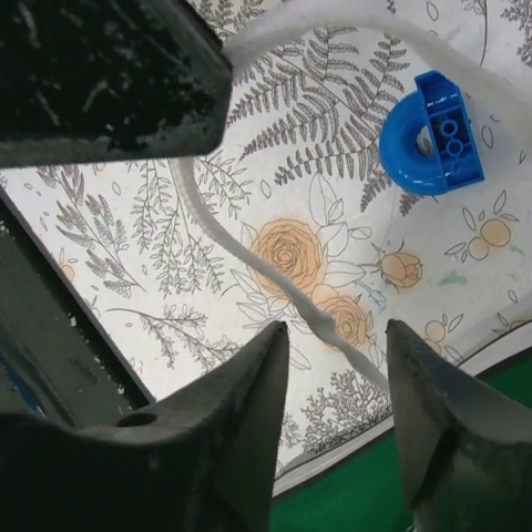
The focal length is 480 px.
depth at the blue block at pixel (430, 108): 195 mm
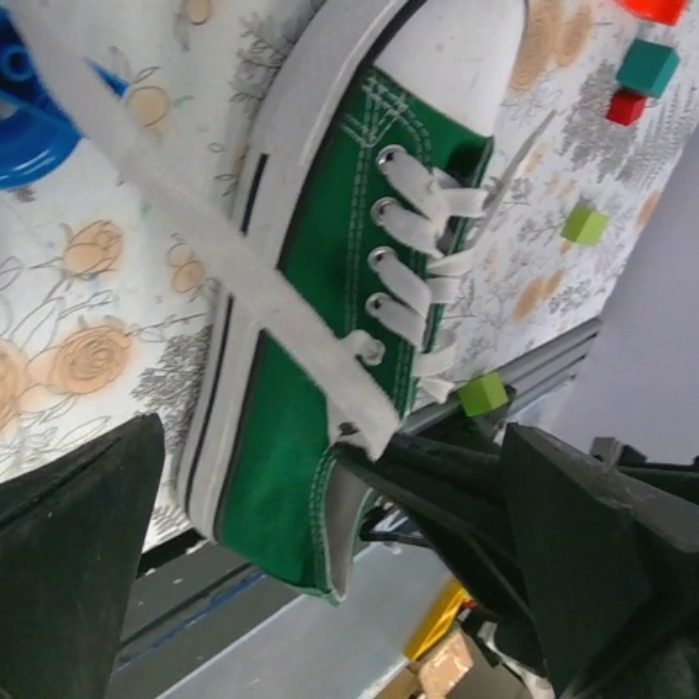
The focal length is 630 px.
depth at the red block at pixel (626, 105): 405 mm
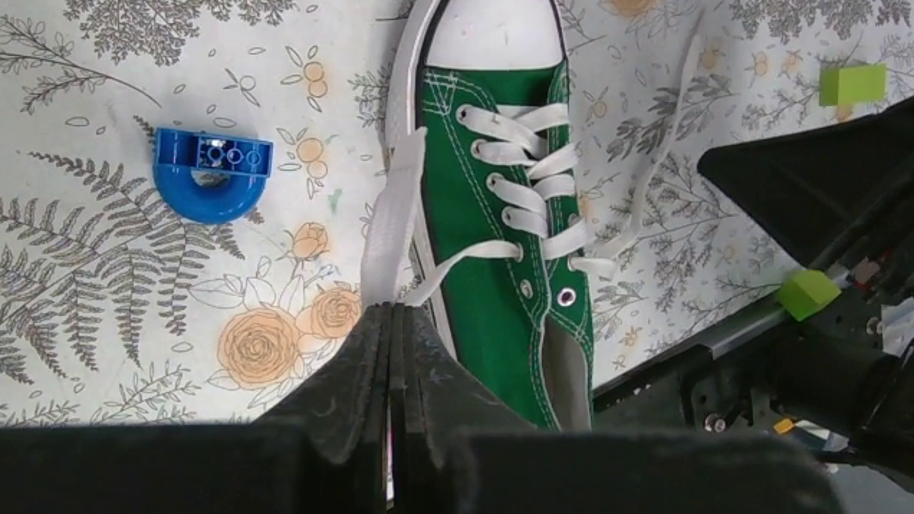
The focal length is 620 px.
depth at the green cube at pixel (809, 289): 432 mm
